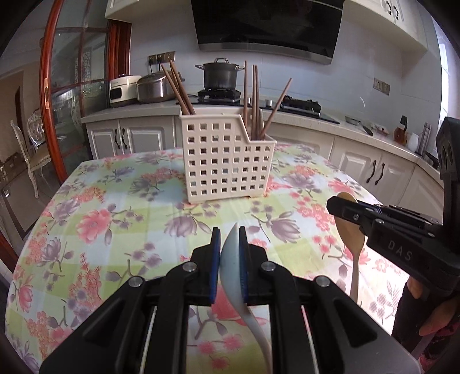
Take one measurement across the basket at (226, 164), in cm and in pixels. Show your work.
Actual span ≈ 14.1 cm
Opposite edges: (183, 156), (274, 147)
Span in the image = √((274 - 183)² + (156 - 147)²) = 91 px
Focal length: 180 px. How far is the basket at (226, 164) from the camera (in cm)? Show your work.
Depth = focal length · actual span / span in the image = 180 · 14.1 / 91 = 27.9 cm
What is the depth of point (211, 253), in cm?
9.1
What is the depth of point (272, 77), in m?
1.044
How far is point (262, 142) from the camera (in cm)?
26.2
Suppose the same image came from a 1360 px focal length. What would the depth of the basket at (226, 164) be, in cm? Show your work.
Depth = focal length · actual span / span in the image = 1360 · 14.1 / 91 = 210.7 cm
